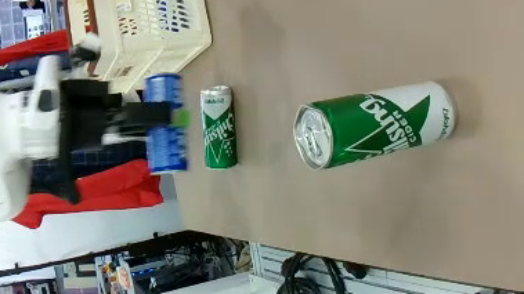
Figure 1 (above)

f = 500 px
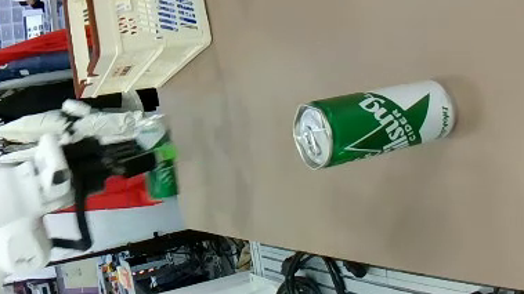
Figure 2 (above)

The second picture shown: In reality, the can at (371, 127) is 4.7 centimetres wide.
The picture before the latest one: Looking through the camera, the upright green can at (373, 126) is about 35.5 centimetres away.
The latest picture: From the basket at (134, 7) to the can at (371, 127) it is 57.0 centimetres.
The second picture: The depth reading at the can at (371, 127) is 35.5 centimetres.
